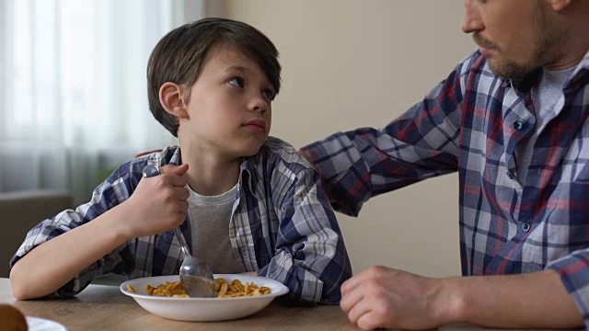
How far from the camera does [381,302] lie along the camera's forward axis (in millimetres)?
1073

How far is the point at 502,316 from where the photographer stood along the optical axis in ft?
3.48

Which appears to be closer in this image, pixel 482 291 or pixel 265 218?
pixel 482 291

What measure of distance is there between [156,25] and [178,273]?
2.67 metres

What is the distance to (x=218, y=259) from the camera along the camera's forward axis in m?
1.53

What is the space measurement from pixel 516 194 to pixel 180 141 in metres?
0.65

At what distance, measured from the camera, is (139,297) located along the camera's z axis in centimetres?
112

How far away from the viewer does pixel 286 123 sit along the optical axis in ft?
14.1

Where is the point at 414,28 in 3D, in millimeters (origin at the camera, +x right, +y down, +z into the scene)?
(613, -702, 4102)

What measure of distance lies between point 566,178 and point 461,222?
36 cm

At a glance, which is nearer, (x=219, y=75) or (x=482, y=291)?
(x=482, y=291)

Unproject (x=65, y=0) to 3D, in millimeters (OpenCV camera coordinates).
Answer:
(-953, -689, 3352)

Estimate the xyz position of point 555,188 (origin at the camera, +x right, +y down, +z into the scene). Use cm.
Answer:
(44, 4, 134)

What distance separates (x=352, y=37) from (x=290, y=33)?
13.1 inches

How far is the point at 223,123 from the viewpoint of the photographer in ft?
4.87

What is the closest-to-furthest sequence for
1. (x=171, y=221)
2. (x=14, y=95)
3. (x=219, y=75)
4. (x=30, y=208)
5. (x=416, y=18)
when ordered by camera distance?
(x=171, y=221) < (x=219, y=75) < (x=30, y=208) < (x=14, y=95) < (x=416, y=18)

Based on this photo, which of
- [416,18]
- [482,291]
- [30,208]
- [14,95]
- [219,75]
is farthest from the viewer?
[416,18]

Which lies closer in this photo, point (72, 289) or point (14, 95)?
point (72, 289)

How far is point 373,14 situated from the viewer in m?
4.16

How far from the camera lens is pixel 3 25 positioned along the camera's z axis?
2990 mm

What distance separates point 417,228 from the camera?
13.6 ft

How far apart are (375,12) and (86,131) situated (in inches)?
63.2

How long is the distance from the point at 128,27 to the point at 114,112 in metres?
0.42
